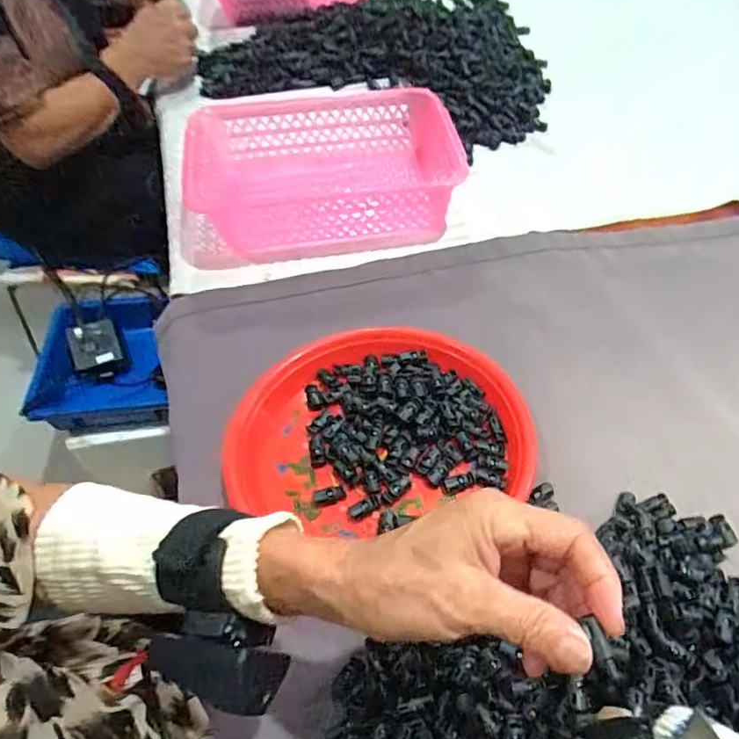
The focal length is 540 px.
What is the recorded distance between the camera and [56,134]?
0.883 m

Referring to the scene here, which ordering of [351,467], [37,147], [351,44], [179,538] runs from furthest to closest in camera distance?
[351,44] → [37,147] → [351,467] → [179,538]

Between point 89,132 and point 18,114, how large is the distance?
0.263 ft

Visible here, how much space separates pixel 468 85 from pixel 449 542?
81.0 centimetres

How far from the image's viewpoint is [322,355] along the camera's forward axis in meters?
0.541

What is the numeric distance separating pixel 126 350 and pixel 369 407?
0.644 metres

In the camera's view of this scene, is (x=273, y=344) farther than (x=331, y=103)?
No

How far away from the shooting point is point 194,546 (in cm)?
25.8

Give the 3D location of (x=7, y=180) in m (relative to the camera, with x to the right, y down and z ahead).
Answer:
(-0.544, -0.277, 0.965)

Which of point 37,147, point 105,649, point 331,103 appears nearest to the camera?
point 105,649

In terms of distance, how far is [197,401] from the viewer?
2.019 ft

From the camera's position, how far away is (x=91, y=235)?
3.373ft

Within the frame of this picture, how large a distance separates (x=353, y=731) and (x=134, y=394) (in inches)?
29.45

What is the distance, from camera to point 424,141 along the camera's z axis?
772mm

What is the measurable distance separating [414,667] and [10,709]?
219 mm

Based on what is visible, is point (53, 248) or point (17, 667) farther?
point (53, 248)

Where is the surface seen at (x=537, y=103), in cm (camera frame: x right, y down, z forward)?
(26.5, -40.3, 87.3)

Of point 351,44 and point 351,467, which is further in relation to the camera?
point 351,44

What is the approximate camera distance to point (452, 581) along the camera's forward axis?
7.95 inches

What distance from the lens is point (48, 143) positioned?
34.85 inches

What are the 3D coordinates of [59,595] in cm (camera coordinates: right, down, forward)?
(-16.1, 12.1, 29.6)

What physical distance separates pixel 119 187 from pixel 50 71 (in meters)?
0.155

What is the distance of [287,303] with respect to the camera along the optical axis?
0.617 metres
